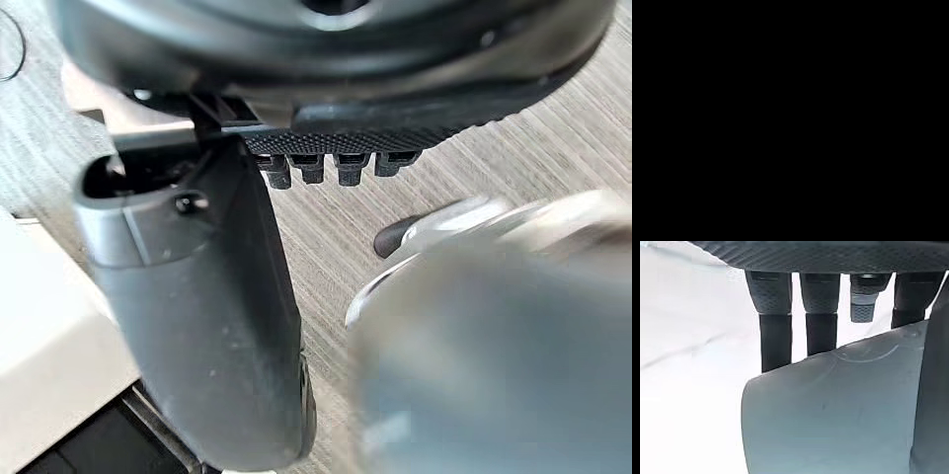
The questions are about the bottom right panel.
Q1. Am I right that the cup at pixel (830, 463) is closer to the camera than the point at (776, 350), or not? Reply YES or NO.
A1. YES

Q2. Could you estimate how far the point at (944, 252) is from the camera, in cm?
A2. approx. 6.2 centimetres

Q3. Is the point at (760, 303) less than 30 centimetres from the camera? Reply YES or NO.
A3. YES

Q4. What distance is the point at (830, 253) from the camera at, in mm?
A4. approx. 69 millimetres

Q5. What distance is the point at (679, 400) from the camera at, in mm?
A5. approx. 865 millimetres

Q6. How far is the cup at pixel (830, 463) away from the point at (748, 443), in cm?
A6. approx. 2.7 centimetres

